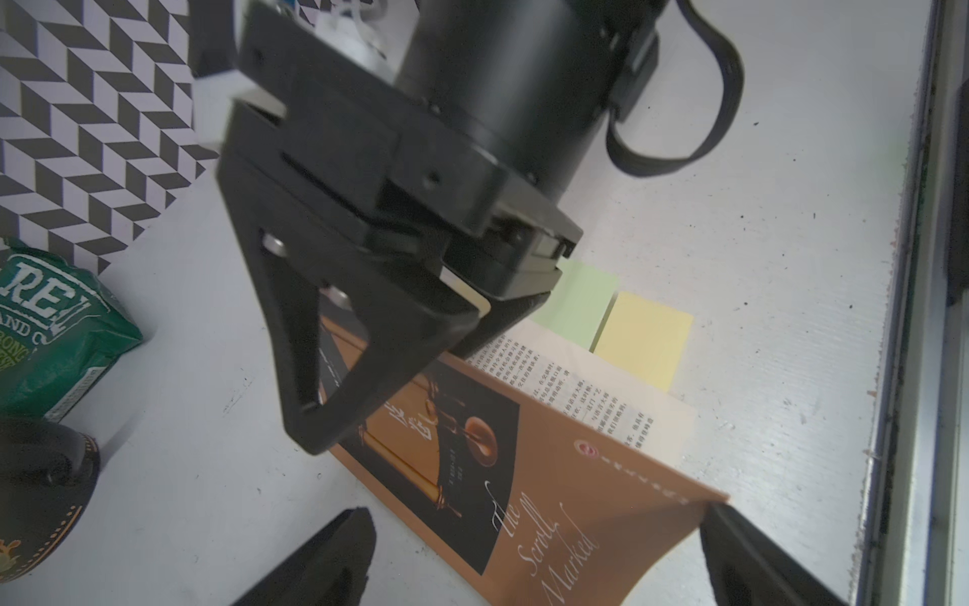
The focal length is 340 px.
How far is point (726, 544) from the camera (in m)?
0.080
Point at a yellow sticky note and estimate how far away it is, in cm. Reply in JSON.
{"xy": [641, 335], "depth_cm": 23.2}
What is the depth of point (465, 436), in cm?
13.6
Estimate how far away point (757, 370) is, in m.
0.211
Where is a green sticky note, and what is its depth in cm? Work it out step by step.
Location: (577, 303)
Opposite edges: (559, 334), (594, 267)
Size in the image = √((594 − 559)² + (334 − 267)²) = 76 px
Actual size ≈ 5.7 cm
Depth = focal length × actual size / size in the image = 340 × 5.7 / 76 = 25.5 cm
